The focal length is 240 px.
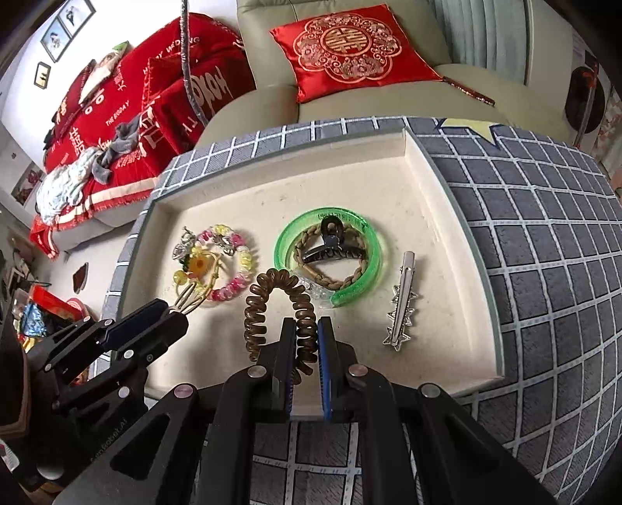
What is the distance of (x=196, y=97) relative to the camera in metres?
0.633

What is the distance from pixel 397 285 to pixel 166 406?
14.7cm

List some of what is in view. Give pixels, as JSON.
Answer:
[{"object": "springy brown spiral hair tie", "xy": [272, 295]}]

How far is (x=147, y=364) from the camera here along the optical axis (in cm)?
10.9

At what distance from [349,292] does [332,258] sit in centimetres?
3.2

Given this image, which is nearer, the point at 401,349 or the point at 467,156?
the point at 401,349

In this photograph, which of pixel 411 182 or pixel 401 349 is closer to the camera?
pixel 401 349

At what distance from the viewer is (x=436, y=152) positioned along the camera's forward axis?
202 mm

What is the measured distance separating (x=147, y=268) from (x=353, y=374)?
0.792ft

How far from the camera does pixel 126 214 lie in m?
1.004

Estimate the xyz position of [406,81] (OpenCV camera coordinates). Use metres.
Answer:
(0.269, -0.486, 0.450)

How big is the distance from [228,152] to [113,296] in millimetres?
253

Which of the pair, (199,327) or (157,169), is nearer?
(199,327)

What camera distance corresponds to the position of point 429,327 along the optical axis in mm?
135

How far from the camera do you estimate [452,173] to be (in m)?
0.184

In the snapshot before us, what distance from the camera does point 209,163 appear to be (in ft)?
0.997

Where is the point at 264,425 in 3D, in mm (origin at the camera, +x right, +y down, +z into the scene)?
(-28, 110, 135)

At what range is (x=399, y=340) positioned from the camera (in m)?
0.135
